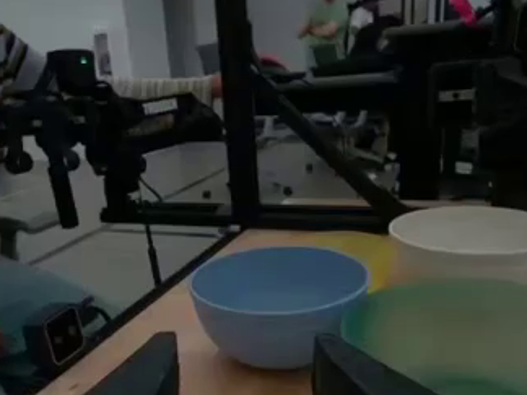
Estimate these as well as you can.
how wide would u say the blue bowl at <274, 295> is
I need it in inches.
4.5 in
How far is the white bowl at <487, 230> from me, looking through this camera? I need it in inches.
21.5 in
